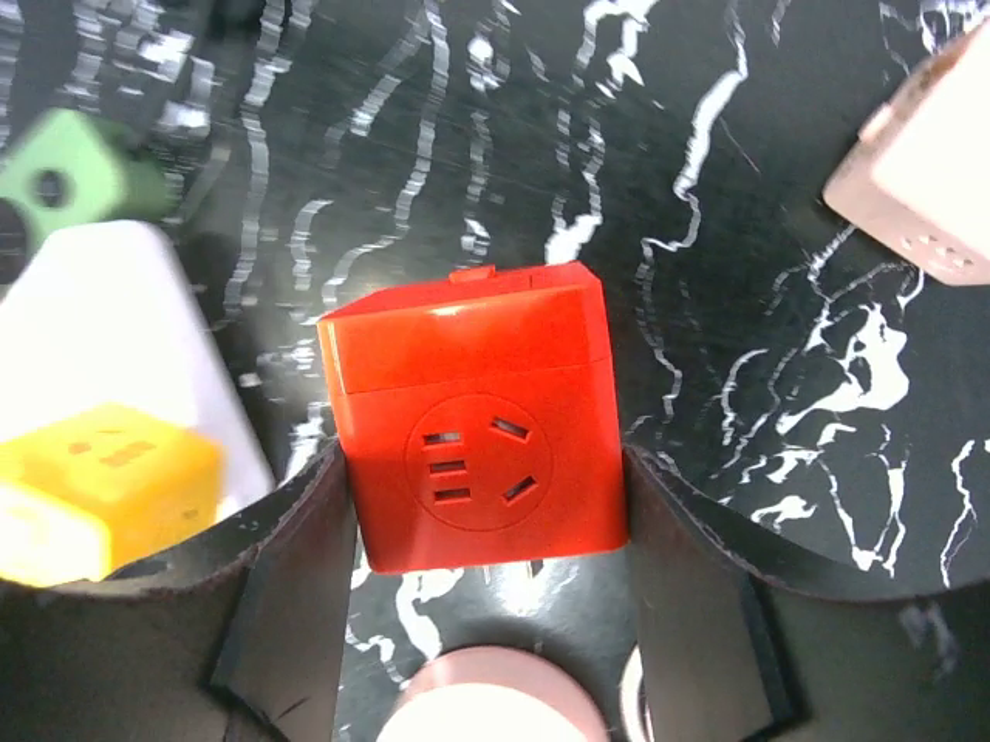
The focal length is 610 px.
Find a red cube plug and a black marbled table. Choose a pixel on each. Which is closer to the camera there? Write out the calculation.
Red cube plug: pixel (477, 435), depth ~ 12.5 cm
Black marbled table: pixel (743, 201), depth ~ 22.9 cm
Depths: 12.5 < 22.9
Answer: red cube plug
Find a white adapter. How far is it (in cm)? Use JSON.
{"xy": [109, 334], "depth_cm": 23.4}
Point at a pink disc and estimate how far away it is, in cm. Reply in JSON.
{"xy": [495, 704], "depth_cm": 24.2}
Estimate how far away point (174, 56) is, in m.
0.264
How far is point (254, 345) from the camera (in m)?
0.274
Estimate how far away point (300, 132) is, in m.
0.258
